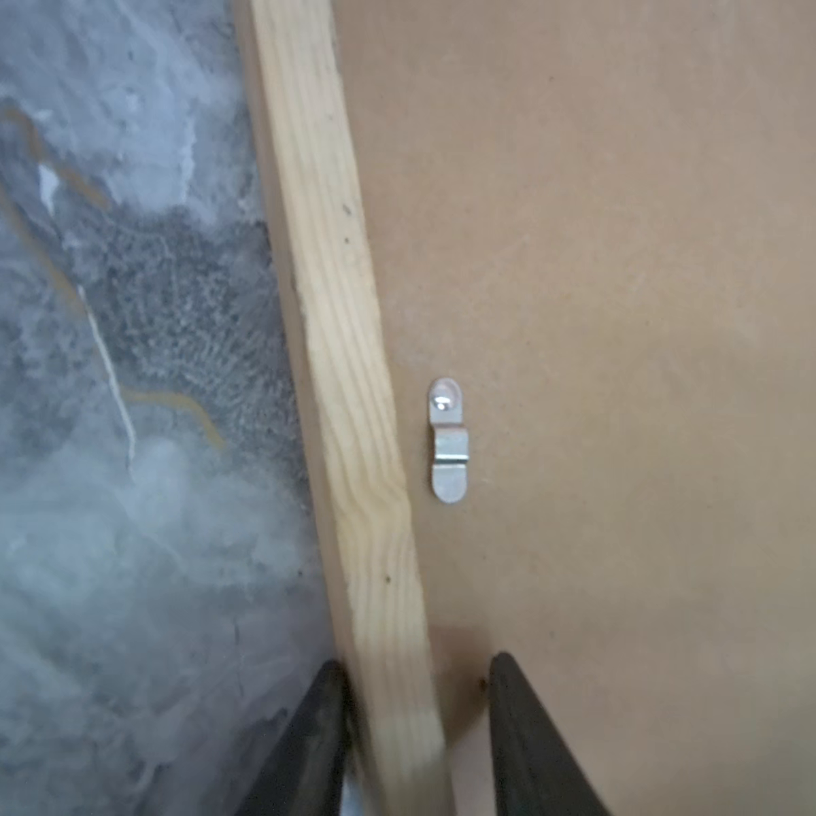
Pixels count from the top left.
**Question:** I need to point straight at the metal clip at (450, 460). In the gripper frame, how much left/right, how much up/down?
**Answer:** Right 9 mm, then up 33 mm.

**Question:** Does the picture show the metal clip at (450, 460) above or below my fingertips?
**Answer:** Above.

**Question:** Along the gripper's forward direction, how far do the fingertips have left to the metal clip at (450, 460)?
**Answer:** Approx. 29 mm.

